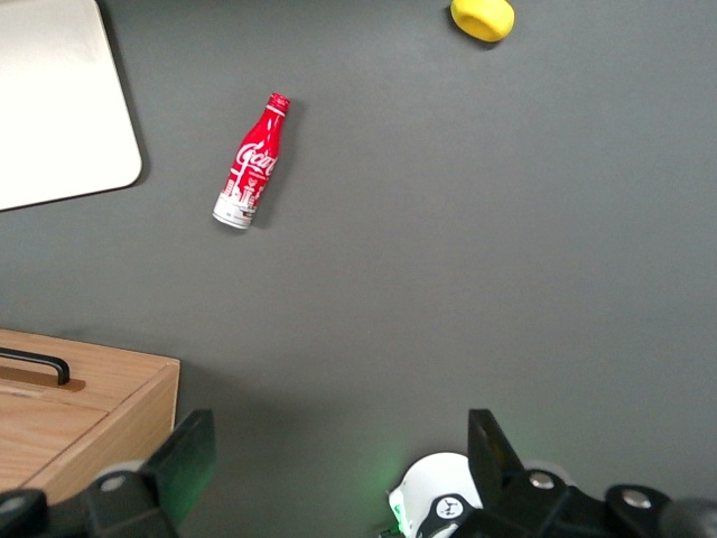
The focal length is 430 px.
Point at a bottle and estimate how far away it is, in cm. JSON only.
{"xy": [258, 154], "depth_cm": 57.5}
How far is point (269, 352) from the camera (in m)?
0.678
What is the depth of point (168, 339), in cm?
67.2
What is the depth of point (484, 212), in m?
0.639
